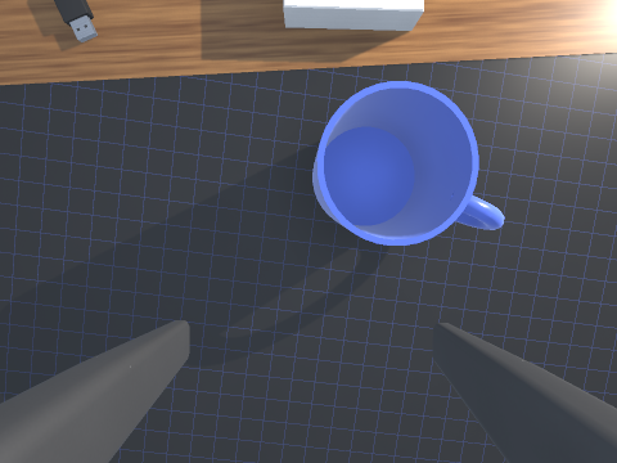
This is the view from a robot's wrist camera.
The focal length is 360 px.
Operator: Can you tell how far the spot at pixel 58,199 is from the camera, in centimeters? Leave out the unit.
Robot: 25.7
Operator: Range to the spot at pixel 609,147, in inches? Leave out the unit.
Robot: 10.2
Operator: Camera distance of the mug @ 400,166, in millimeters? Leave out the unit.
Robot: 254
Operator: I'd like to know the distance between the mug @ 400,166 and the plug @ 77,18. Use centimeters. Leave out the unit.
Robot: 23.4
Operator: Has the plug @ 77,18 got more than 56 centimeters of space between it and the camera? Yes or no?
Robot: No.
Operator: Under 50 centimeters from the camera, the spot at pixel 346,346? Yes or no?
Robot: Yes.
